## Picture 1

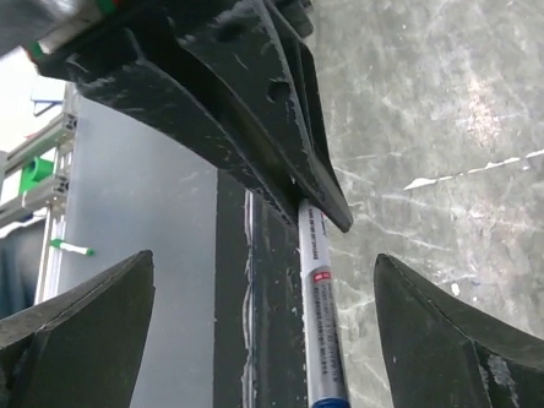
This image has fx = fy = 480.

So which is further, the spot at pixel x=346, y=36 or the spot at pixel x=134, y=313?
Given the spot at pixel x=346, y=36 and the spot at pixel x=134, y=313, the farther one from the lens is the spot at pixel x=346, y=36.
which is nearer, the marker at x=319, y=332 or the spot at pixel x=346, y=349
For the marker at x=319, y=332 versus the spot at pixel x=346, y=349, closer to the camera is the marker at x=319, y=332.
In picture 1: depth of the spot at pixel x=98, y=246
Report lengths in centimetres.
The spot at pixel x=98, y=246 sits 69.9 centimetres from the camera.
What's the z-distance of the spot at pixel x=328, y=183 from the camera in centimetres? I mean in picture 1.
Along the camera's viewing axis, the spot at pixel x=328, y=183 is 19.4 centimetres out.
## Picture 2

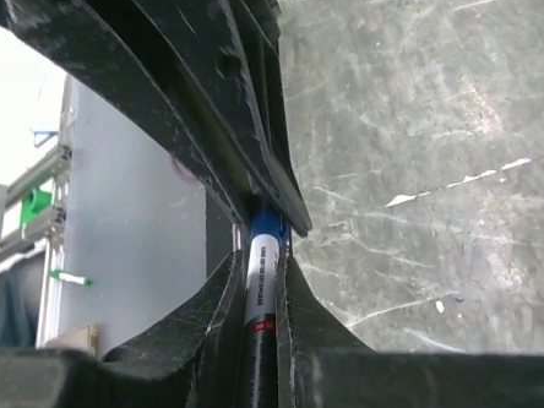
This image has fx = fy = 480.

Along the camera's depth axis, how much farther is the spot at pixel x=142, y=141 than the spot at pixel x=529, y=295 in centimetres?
Relative to the spot at pixel x=529, y=295, the spot at pixel x=142, y=141 is further back by 39.1 centimetres.
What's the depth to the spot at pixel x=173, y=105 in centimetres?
The spot at pixel x=173, y=105 appears at a camera distance of 15.2 centimetres.
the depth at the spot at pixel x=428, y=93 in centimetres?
In camera coordinates, the spot at pixel x=428, y=93 has a depth of 37.9 centimetres.
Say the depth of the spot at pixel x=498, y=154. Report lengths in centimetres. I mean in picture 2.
The range from the camera to the spot at pixel x=498, y=154 is 33.0 centimetres.
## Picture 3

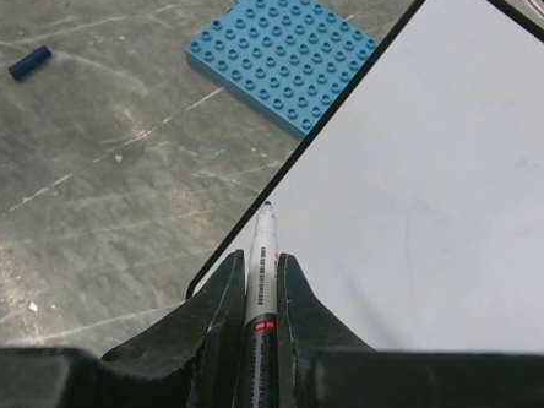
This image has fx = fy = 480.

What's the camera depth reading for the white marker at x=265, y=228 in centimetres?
The range from the camera to the white marker at x=265, y=228 is 17.4 centimetres.
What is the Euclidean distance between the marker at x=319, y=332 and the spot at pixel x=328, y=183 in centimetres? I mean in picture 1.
From the marker at x=319, y=332 to the spot at pixel x=328, y=183 it is 7.5 centimetres.
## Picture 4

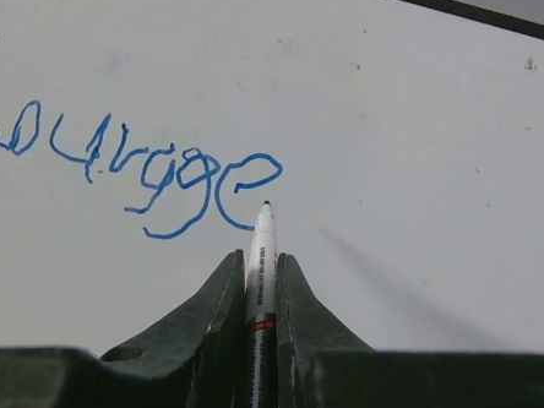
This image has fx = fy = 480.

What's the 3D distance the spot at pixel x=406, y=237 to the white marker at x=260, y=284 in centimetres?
The distance from the spot at pixel x=406, y=237 to the white marker at x=260, y=284 is 12.9 centimetres.
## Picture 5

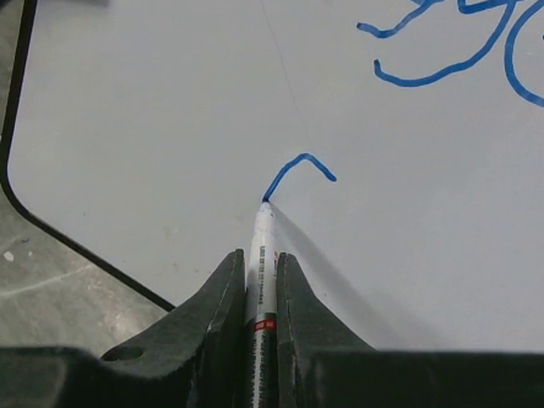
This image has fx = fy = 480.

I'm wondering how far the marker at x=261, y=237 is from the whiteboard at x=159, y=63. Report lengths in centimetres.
The actual distance between the whiteboard at x=159, y=63 and the marker at x=261, y=237 is close to 8.5 centimetres.
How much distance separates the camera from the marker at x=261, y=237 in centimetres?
In camera coordinates, the marker at x=261, y=237 has a depth of 16.6 centimetres.
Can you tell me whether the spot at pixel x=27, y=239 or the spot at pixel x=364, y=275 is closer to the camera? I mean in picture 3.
Between the spot at pixel x=27, y=239 and the spot at pixel x=364, y=275, the one that comes first in depth is the spot at pixel x=364, y=275.
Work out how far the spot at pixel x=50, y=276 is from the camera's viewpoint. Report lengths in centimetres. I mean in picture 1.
The picture puts the spot at pixel x=50, y=276 at a depth of 78.6 centimetres.
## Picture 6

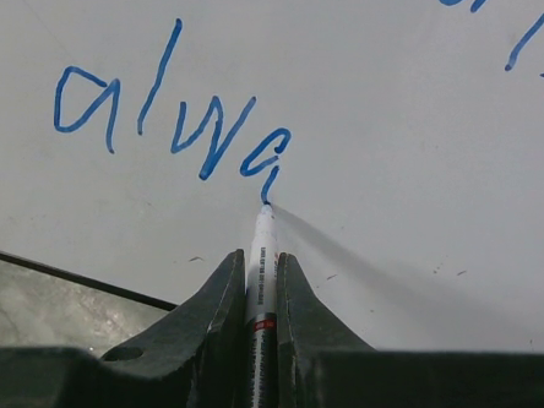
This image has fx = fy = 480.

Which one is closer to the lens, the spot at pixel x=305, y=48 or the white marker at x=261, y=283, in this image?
Between the spot at pixel x=305, y=48 and the white marker at x=261, y=283, the one more in the foreground is the white marker at x=261, y=283.
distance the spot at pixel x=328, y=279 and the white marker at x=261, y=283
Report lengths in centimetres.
A string stretched from the spot at pixel x=328, y=279 to the white marker at x=261, y=283 would measure 9.4 centimetres.
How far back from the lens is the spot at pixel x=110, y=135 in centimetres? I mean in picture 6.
The scene depth at the spot at pixel x=110, y=135 is 20.2 centimetres.
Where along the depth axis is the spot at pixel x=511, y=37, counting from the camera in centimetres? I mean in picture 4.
The camera's distance to the spot at pixel x=511, y=37 comes out to 21.0 centimetres.
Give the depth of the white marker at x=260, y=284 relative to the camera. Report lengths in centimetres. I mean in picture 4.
The camera is separated from the white marker at x=260, y=284 by 13.2 centimetres.
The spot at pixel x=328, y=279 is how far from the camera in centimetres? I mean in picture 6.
Looking through the camera, the spot at pixel x=328, y=279 is about 22.2 centimetres away.
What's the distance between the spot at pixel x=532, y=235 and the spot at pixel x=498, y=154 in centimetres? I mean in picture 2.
The 3D distance between the spot at pixel x=532, y=235 and the spot at pixel x=498, y=154 comes to 6.1 centimetres.
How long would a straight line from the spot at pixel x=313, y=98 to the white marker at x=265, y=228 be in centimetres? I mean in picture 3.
The 3D distance between the spot at pixel x=313, y=98 and the white marker at x=265, y=228 comes to 29.5 centimetres.
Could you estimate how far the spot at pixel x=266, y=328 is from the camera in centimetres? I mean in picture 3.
The spot at pixel x=266, y=328 lies at roughly 11.6 centimetres from the camera.
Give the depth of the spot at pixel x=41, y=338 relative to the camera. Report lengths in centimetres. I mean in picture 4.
Seen from the camera, the spot at pixel x=41, y=338 lies at a depth of 28.2 centimetres.
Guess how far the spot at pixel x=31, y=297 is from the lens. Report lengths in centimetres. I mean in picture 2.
The estimated depth of the spot at pixel x=31, y=297 from the camera is 90.2 centimetres.
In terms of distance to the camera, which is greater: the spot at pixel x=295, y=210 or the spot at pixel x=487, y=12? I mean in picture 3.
Measured from the camera, the farther of the spot at pixel x=295, y=210 and the spot at pixel x=487, y=12 is the spot at pixel x=295, y=210.
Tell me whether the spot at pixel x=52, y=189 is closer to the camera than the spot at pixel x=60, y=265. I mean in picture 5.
yes
